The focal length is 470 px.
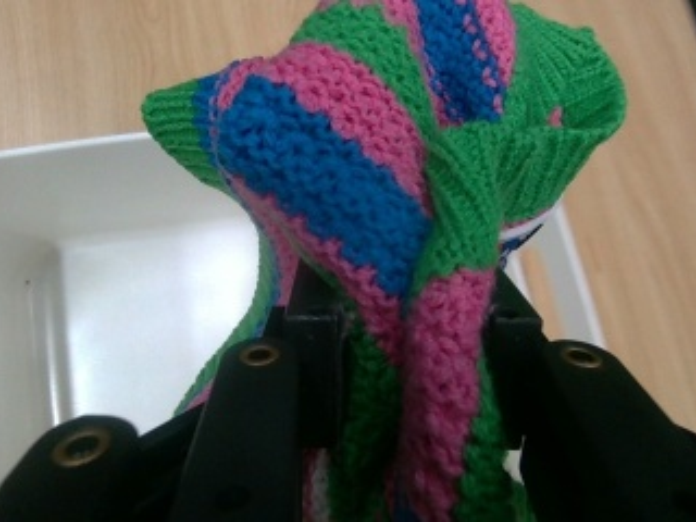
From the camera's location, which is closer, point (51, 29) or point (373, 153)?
point (373, 153)

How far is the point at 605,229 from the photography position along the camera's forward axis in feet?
1.233

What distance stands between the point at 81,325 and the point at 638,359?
37.8 centimetres

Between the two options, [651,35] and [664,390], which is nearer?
[664,390]

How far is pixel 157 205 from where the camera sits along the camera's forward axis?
26.6 centimetres

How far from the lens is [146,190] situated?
0.252 meters

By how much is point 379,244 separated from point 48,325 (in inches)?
9.48

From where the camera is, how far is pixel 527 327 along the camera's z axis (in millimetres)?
74

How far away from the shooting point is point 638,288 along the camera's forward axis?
37.0 centimetres

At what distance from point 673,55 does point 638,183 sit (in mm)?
151

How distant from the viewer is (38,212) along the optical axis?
236mm

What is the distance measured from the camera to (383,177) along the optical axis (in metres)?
0.077

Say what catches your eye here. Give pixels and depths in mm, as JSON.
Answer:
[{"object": "knitted cloth", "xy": [396, 185], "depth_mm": 78}]

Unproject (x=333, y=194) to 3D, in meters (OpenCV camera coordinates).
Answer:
(-0.002, -0.011, 0.077)

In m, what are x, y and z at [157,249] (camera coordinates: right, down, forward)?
(-0.110, -0.007, 0.272)

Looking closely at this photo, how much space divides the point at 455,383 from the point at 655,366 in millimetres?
367

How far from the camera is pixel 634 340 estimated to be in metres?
0.357
